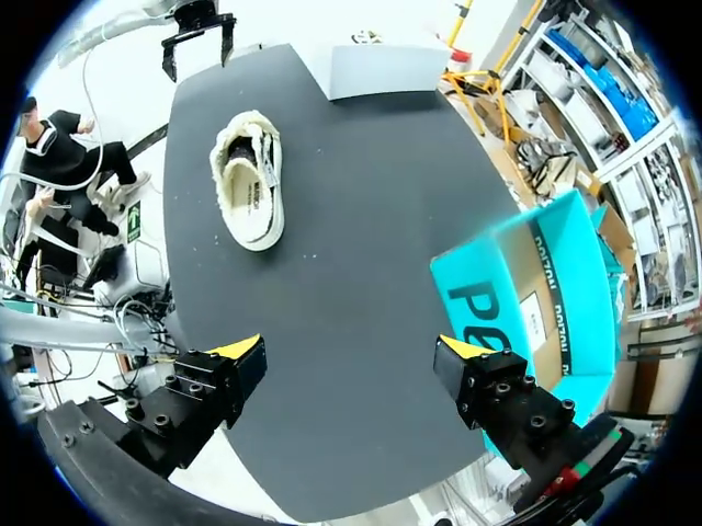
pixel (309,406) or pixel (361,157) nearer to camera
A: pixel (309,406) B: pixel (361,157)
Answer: A
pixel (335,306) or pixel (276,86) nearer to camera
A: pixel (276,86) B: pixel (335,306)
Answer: B
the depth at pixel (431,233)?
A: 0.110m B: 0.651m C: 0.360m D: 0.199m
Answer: C
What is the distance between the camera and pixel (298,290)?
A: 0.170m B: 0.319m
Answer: B
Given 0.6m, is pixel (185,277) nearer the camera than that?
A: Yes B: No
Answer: A
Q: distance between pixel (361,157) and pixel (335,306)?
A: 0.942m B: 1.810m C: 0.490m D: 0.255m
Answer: D
